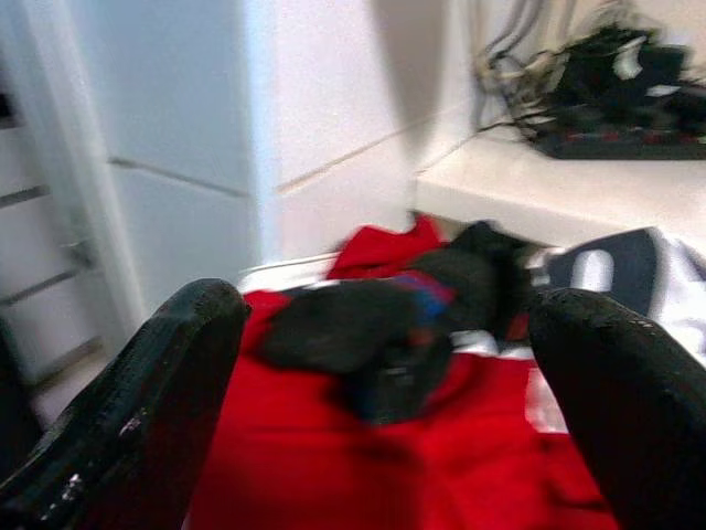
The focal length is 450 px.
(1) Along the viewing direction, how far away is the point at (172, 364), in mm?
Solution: 65 mm
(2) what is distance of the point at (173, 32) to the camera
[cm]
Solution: 21.9 cm
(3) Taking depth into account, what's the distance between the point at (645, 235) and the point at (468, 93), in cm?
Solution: 31.6 cm
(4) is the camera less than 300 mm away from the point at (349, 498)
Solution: yes
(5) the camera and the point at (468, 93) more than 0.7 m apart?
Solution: no
